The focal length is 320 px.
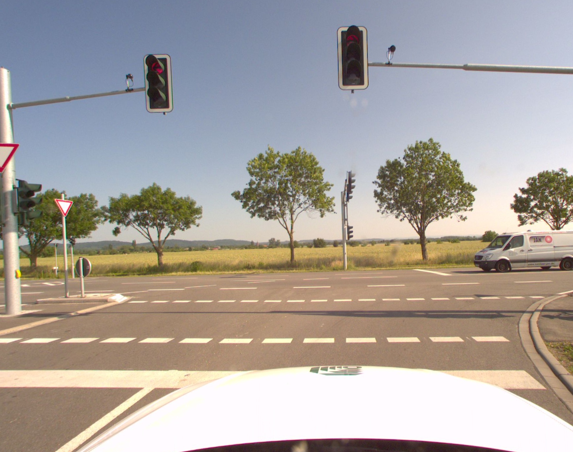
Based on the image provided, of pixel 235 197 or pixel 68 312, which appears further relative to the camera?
pixel 235 197

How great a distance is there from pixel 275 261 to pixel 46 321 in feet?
90.2

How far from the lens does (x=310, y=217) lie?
32.7 metres

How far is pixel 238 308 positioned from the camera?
332 inches

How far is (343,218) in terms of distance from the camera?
2478 centimetres

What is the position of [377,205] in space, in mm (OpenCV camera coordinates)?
(10274, -2300, 34426)

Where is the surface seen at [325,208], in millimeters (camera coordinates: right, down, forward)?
(4297, -1861, 33859)

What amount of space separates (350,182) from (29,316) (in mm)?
15164

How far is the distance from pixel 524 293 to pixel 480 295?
132 centimetres

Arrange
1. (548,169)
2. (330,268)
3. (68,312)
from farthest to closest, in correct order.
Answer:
(548,169), (330,268), (68,312)

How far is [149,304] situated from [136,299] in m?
1.71

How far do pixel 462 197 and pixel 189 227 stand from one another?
30.6 m

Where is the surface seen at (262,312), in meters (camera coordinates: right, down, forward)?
(-0.53, 2.06, 7.65)

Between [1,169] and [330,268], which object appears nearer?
[1,169]

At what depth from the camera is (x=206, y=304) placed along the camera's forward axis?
9230mm

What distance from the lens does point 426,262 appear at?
31.1 meters

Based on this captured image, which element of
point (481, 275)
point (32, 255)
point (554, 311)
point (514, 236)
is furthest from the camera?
point (32, 255)

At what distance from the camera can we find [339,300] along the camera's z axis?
9027mm

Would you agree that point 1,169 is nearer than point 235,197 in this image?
Yes

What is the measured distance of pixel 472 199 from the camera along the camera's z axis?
29.1m

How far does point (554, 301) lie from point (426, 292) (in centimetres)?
351

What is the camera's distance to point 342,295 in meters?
9.83

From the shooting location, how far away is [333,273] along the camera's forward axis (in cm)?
2090
